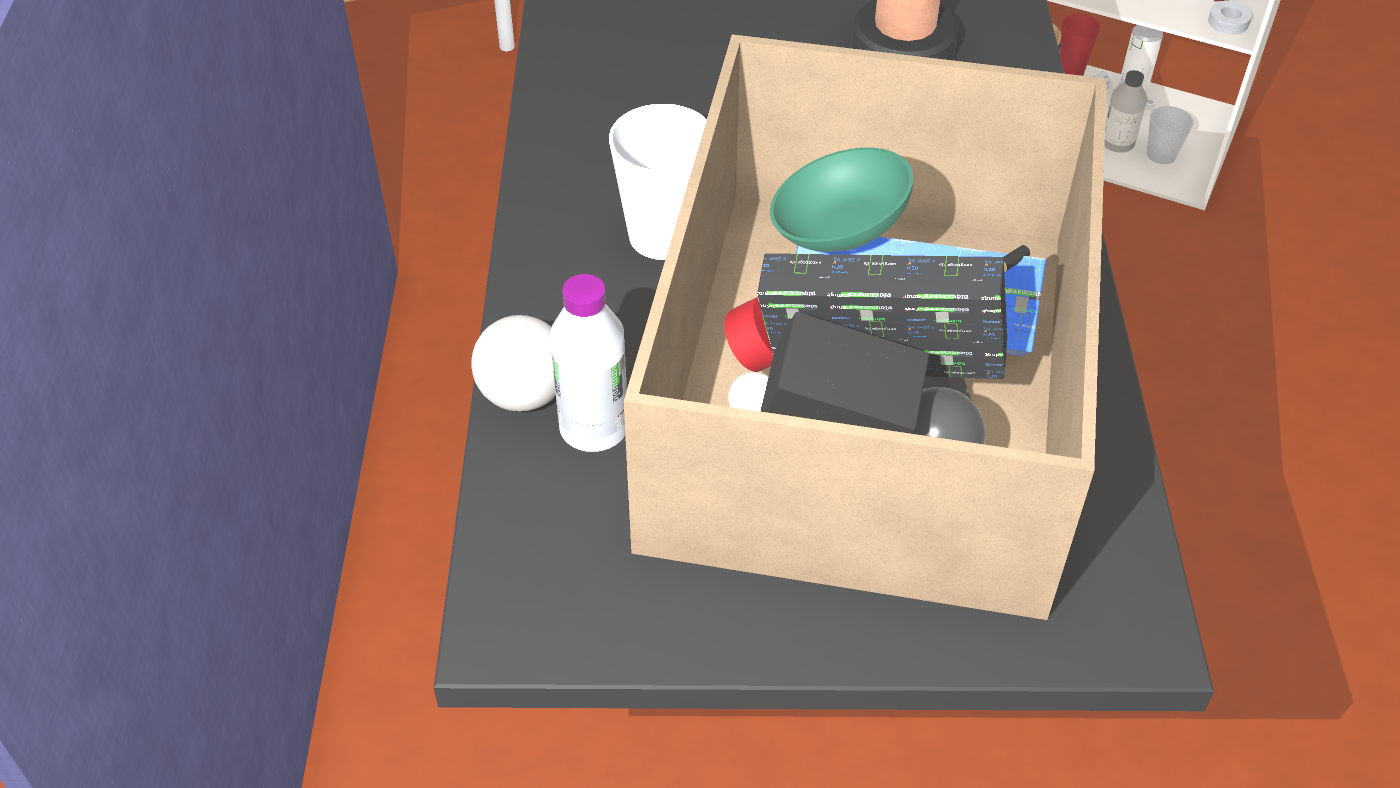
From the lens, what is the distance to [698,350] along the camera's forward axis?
1.26 metres

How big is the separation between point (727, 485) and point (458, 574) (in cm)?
21.6

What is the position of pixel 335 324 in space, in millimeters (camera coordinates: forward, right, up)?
(2103, -493, 94)

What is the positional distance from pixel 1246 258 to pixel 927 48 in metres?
1.29

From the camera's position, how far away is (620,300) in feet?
4.27

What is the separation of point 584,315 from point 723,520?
0.572 feet

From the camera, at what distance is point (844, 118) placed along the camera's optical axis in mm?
1294

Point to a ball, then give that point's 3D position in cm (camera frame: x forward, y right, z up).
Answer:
[515,363], at (116.7, -13.8, 2.3)

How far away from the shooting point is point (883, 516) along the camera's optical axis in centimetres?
104.4

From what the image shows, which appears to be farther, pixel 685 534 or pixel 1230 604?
pixel 1230 604

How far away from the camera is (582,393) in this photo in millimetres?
1144

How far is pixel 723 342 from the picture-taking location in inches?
49.87

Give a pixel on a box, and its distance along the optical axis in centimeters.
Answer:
(845,377), 105.0 centimeters

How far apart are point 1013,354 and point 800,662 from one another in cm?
33.7

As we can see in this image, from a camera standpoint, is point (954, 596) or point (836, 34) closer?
point (954, 596)

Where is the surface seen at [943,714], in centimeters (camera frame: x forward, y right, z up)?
(200.7, 31.4, -41.3)

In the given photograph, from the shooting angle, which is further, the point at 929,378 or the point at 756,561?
the point at 929,378

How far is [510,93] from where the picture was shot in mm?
2839

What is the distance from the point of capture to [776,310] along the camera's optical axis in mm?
1106
